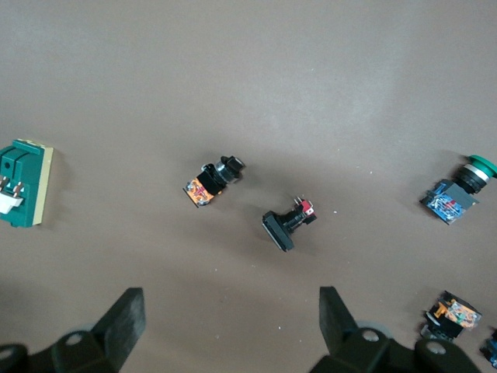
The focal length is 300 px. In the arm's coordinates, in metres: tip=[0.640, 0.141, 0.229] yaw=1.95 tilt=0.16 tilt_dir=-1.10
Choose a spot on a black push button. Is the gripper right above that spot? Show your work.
Black push button: at (289, 224)
Going straight down, the gripper lands at: (268, 212)
Error right in the image ≈ 0.025 m
Error up in the image ≈ -0.014 m
Image right, in the arm's axes = (cos(yaw), sin(yaw)) = (cos(1.95), sin(1.95)) = (-0.370, 0.929)
Image up, in the arm's axes = (-sin(yaw), cos(yaw)) = (-0.929, -0.370)
Move = error right × image right + error up × image up = 0.025 × (-0.370, 0.929) + (-0.014) × (-0.929, -0.370) = (0.004, 0.028) m
Target = tip + move = (0.640, 0.141) + (0.004, 0.028) = (0.644, 0.169) m
Length of the move = √(0.004² + 0.028²) = 0.028 m
Lined up (within 0.02 m)? 0.028 ≥ 0.02, so no
